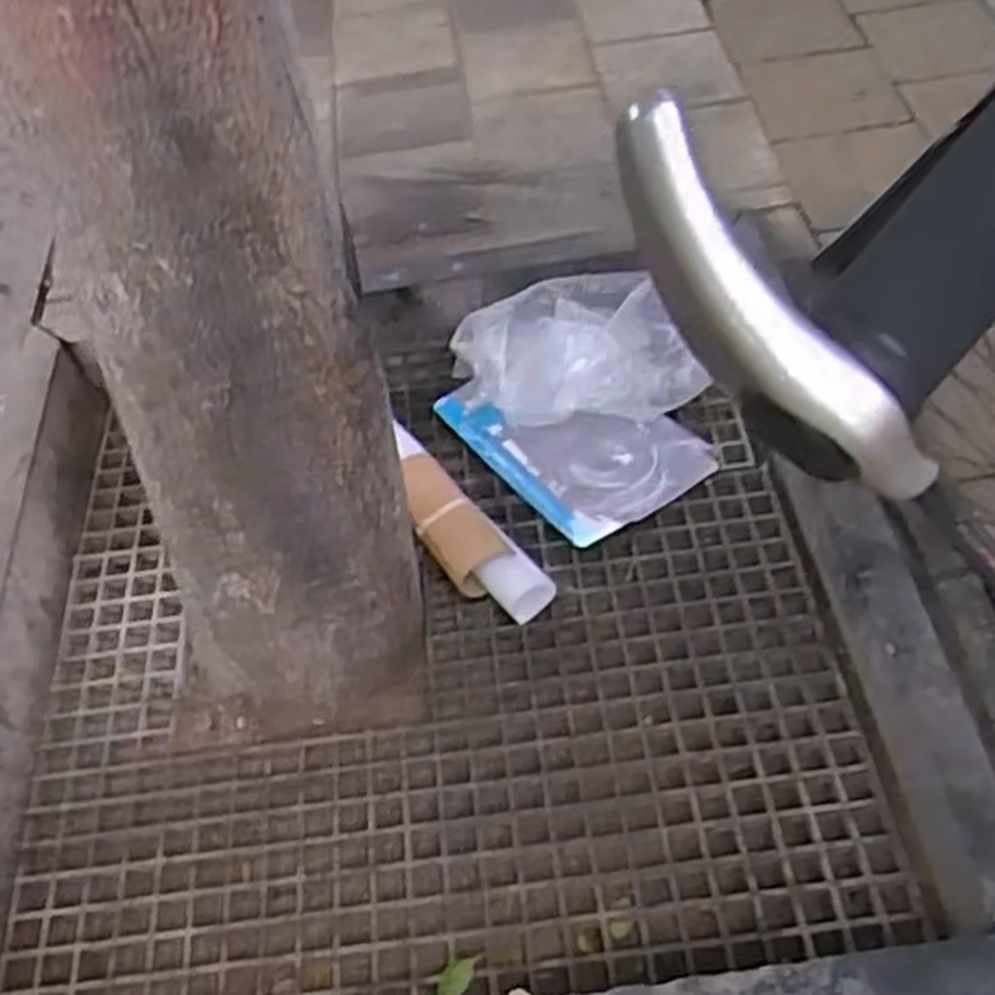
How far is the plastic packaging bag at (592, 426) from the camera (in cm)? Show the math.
Endpoints: (513, 294), (646, 517)
Actual span ≈ 37.6 cm
Span in pixels = √((646 − 513)² + (517 − 294)²) = 260 px
Focal length ≈ 1030 px
Depth = focal length × actual span ÷ span in pixels = 1030 × 37.6 ÷ 260 = 149.0 cm
